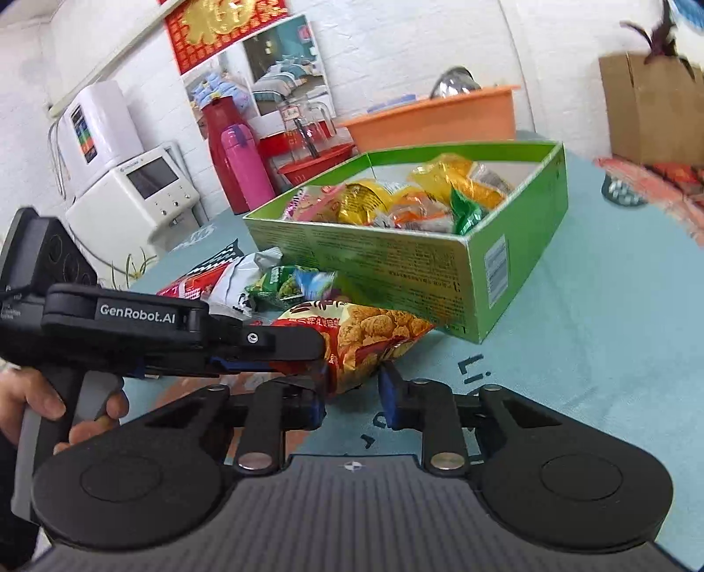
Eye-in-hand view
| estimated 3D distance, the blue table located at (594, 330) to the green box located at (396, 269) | 12.9 cm |
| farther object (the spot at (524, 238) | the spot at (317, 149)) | the spot at (317, 149) |
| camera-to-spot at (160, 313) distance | 11.5 cm |
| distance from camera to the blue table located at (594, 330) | 15.3 cm |
